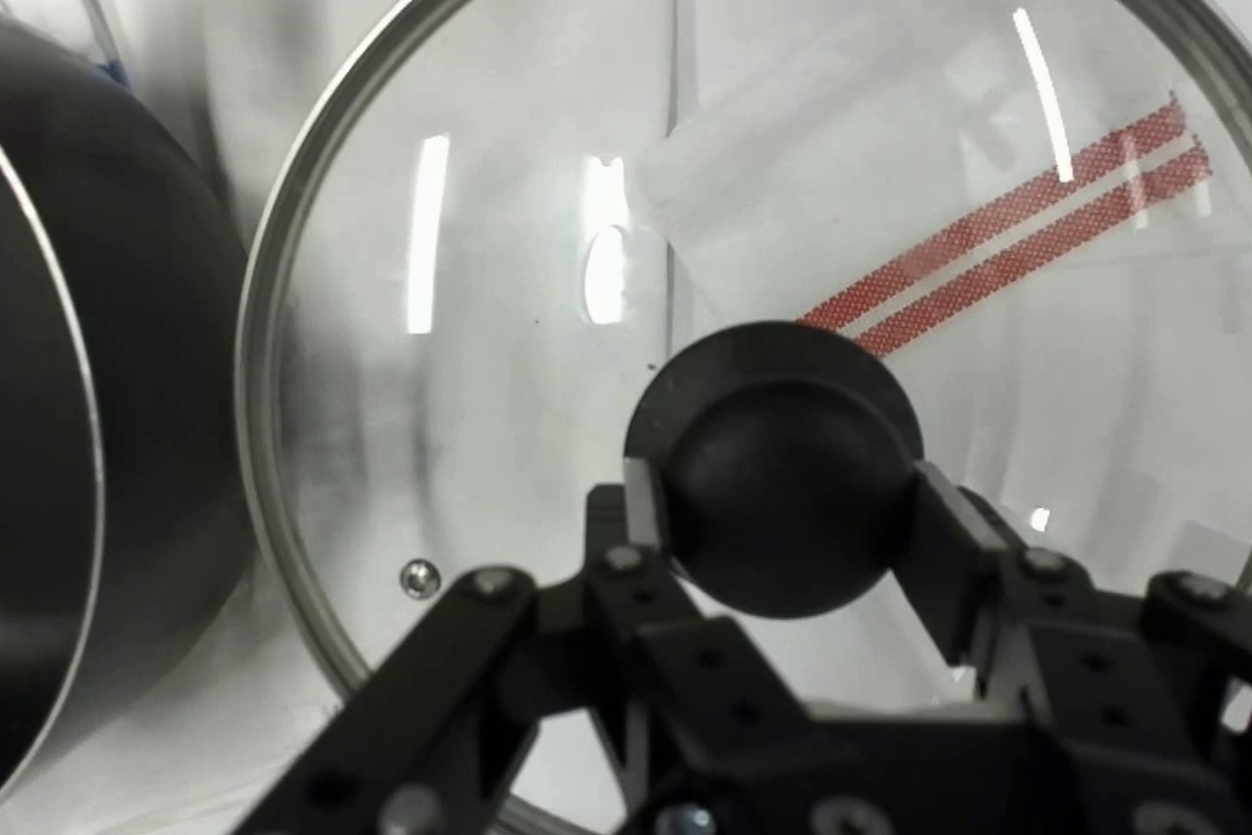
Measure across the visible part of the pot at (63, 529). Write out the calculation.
Real size: about 18.6 cm
Edge pixels: (63, 50), (63, 753)
Apparent size = 753 - 50 = 703 px
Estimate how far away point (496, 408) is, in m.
0.297
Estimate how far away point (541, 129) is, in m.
0.281
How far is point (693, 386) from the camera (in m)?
0.169
